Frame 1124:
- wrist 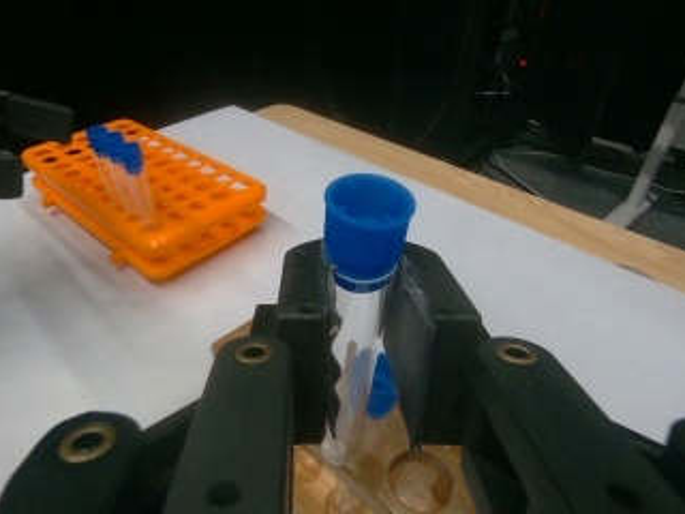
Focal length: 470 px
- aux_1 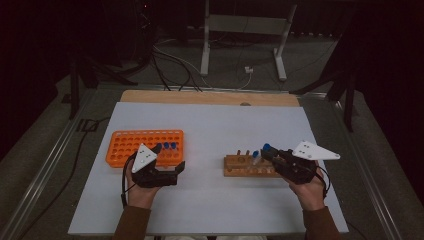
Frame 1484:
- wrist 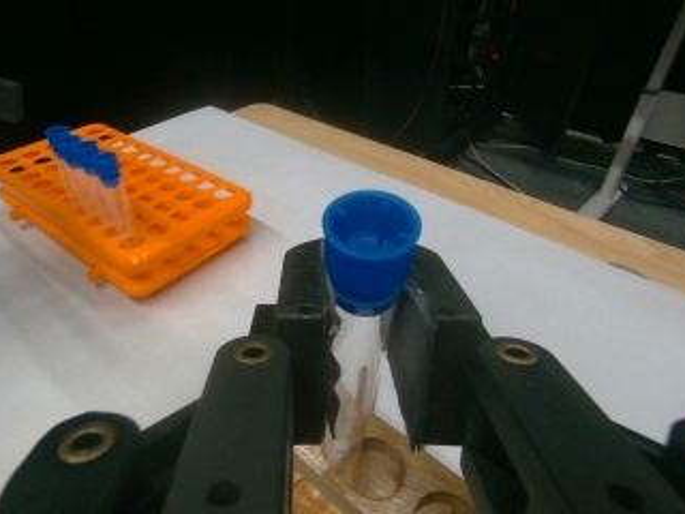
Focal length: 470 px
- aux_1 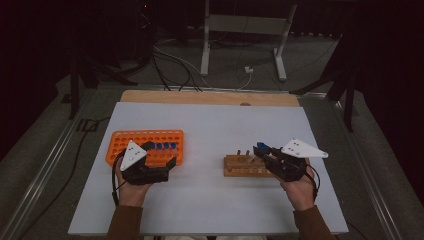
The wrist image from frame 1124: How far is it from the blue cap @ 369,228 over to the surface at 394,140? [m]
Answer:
1.692
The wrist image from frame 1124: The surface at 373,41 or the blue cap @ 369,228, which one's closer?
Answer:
blue cap @ 369,228
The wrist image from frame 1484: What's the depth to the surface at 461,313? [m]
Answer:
0.075
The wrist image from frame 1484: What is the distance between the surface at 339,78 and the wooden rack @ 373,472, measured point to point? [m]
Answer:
1.602
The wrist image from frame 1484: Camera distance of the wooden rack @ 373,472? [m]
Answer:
0.165
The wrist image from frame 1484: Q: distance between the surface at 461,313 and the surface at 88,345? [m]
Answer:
0.308
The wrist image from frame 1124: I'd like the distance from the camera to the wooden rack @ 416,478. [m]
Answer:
0.165
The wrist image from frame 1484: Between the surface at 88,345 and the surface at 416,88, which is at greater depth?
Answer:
surface at 416,88
